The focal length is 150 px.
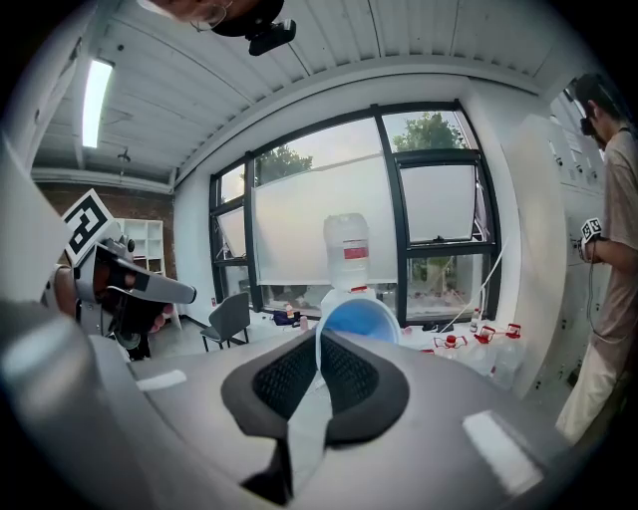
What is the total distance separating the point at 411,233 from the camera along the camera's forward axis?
4.035 feet

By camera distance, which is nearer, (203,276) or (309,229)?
(309,229)

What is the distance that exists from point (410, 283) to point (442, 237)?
1.693 ft

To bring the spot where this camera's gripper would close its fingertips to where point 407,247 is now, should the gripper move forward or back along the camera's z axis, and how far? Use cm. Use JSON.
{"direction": "forward", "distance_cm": 105.6}

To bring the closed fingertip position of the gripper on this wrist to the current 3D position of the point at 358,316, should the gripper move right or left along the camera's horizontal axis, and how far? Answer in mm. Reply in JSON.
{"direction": "right", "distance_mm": 41}

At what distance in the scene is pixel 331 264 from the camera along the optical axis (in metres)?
0.84

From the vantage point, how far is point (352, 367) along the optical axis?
72mm

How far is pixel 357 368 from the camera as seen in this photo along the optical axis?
2.69 inches

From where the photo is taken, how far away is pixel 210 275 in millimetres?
2100

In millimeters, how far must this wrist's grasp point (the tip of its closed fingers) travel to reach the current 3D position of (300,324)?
1373

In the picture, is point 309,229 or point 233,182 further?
point 233,182

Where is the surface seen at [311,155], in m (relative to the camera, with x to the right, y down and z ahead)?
(-0.085, -1.109, 1.497)

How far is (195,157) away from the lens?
1688 mm

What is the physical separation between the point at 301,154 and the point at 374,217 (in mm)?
1101

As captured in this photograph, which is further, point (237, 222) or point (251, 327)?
point (237, 222)

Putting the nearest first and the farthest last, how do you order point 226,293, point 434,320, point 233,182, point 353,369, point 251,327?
point 353,369 < point 434,320 < point 251,327 < point 233,182 < point 226,293

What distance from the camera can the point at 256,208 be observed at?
1.81 meters

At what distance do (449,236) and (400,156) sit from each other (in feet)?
2.78

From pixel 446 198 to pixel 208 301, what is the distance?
329.4cm

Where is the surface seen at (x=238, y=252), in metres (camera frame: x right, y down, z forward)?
(-1.155, -0.044, 2.018)

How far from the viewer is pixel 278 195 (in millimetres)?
1671

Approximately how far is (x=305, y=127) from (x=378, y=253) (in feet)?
5.44

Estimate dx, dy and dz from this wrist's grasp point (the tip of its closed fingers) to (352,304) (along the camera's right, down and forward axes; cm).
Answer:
(3.5, -1.2, 1.4)

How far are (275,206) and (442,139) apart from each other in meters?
1.96

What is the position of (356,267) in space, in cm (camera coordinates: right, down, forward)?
(19.8, 6.4, 78.7)

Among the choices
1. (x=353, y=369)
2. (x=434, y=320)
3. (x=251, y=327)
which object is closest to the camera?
(x=353, y=369)

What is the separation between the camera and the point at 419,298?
126.3cm
